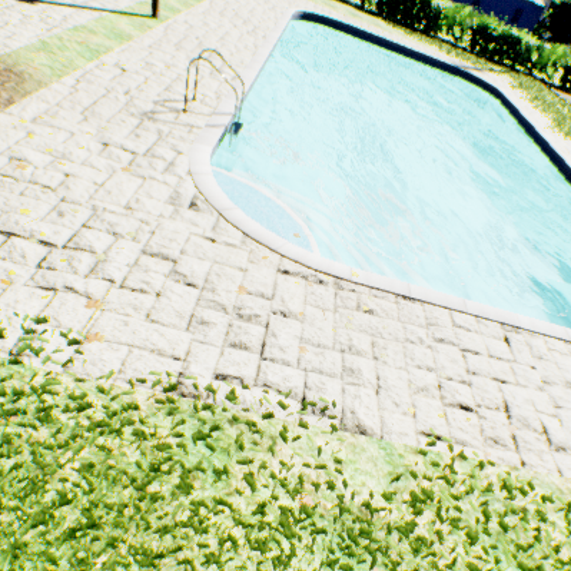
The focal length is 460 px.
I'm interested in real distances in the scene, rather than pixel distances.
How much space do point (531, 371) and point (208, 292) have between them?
404 cm

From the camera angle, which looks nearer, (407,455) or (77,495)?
(77,495)

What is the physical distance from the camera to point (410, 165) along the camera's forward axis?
17949 mm

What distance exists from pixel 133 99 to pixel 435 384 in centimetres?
708

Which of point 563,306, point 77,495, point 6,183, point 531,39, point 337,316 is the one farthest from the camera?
point 531,39

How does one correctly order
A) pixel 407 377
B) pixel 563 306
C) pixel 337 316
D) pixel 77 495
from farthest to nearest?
pixel 563 306 → pixel 337 316 → pixel 407 377 → pixel 77 495

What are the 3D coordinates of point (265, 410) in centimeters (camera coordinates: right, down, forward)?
(-16, 110, 396)

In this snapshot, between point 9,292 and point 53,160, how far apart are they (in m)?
2.56

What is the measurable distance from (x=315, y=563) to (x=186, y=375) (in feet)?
6.26

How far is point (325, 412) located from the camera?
163 inches

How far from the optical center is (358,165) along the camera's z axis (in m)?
16.2

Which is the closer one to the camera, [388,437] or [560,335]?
[388,437]

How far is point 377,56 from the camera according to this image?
22578mm

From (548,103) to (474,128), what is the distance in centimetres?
369

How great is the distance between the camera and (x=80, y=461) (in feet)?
10.8

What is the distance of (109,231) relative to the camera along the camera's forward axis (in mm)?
5525

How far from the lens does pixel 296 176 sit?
13700mm

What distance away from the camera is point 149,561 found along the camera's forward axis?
285 cm

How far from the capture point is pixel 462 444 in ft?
13.7

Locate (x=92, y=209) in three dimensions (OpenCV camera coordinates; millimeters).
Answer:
(-2198, -843, 5769)

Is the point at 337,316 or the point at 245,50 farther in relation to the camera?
the point at 245,50

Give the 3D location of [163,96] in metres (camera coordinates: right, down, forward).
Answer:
(-2.14, -3.38, 9.11)

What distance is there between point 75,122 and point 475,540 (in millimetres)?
7474
